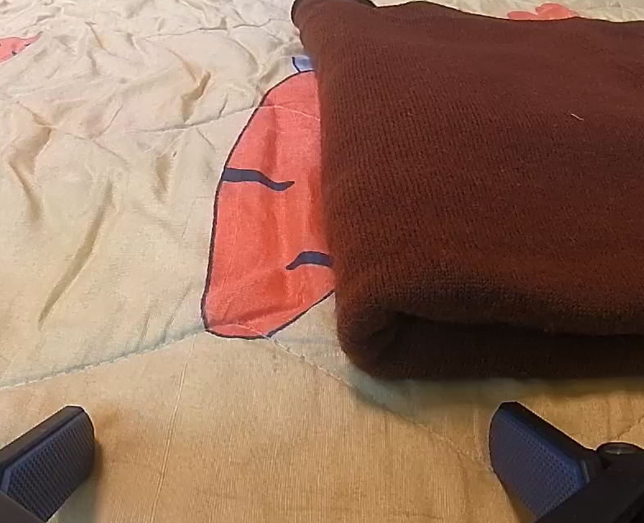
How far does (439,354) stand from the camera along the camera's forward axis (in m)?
0.161

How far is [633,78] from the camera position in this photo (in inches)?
9.40

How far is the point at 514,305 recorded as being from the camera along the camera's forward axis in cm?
15.1

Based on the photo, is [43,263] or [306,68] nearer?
[43,263]

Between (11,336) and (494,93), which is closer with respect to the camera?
(11,336)

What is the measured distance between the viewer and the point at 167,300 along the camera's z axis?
0.184 metres

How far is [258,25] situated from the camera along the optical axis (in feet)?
1.224

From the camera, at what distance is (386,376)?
0.164 metres

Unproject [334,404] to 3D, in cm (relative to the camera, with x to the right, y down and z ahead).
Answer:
(0.3, 3.7, 15.8)

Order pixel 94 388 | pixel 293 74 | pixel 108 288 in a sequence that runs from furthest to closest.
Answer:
1. pixel 293 74
2. pixel 108 288
3. pixel 94 388

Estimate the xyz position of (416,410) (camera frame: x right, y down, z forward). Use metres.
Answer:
(0.025, 0.039, 0.157)

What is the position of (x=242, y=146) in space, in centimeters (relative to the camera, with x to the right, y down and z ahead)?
(-3.2, -4.7, 24.8)

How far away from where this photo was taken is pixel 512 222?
169mm

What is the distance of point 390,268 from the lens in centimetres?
15.4

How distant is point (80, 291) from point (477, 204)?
124 mm

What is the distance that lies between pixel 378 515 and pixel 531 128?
137mm

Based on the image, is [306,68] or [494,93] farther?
[306,68]

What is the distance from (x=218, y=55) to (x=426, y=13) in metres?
0.120

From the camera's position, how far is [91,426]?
13.9 centimetres

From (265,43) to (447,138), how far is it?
0.616ft

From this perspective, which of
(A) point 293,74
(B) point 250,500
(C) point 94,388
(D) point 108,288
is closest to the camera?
(B) point 250,500

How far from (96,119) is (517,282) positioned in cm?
20.7

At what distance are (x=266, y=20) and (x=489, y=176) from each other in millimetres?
253
